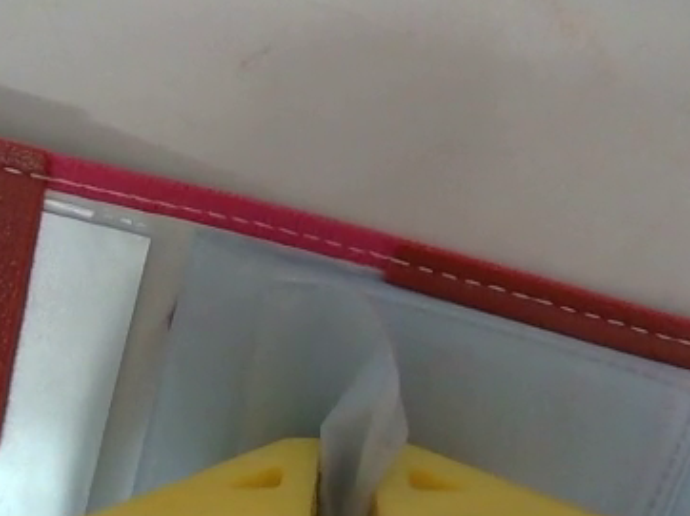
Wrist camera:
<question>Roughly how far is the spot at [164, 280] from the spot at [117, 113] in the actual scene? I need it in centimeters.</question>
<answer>2.2 centimeters</answer>
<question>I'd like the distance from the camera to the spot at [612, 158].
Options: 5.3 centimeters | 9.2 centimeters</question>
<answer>9.2 centimeters</answer>
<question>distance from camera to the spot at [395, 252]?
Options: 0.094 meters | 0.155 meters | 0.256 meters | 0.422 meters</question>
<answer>0.094 meters</answer>
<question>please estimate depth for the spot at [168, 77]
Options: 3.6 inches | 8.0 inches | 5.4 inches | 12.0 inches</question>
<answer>3.6 inches</answer>
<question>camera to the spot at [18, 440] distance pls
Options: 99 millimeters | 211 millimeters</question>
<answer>99 millimeters</answer>
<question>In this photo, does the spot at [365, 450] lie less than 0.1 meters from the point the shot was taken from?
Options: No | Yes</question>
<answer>Yes</answer>
